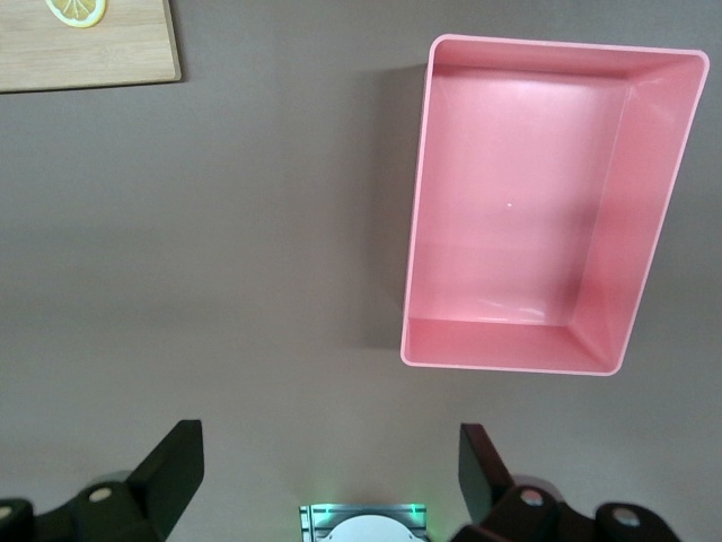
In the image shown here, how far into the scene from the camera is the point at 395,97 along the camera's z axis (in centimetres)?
47.6

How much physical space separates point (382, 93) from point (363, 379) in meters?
0.361

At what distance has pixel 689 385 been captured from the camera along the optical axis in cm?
59.1

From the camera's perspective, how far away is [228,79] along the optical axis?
18.51 inches

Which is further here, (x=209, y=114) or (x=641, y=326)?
(x=641, y=326)

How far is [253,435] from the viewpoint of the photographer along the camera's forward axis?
24.57 inches

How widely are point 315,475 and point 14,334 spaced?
45.5 centimetres

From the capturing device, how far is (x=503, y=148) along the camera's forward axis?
0.492 metres

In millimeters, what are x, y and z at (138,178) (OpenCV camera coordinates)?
(-263, -109, 505)

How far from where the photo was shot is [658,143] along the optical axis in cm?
42.4

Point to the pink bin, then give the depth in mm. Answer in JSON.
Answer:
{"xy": [542, 203], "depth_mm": 512}

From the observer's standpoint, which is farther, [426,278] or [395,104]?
[426,278]

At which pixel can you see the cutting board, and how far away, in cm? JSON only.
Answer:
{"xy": [90, 46], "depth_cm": 44.8}

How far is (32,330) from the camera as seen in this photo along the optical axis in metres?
0.570

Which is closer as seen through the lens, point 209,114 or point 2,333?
point 209,114

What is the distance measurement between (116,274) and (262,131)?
0.260 metres

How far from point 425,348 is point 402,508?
32.8cm

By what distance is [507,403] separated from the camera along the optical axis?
604 mm

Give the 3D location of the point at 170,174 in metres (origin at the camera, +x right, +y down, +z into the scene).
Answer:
(-0.224, -0.114, 0.504)
